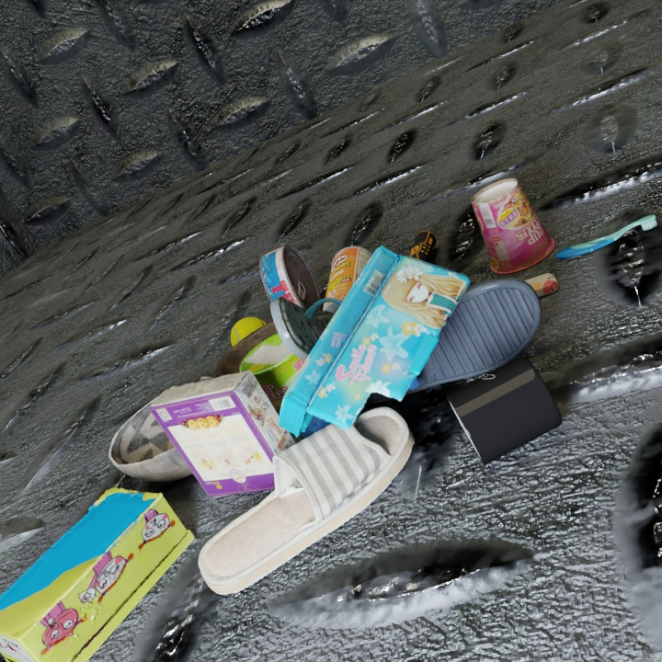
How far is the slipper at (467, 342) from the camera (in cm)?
102.5
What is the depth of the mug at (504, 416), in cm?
85.6
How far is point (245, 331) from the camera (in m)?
1.337
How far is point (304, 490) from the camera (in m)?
0.874
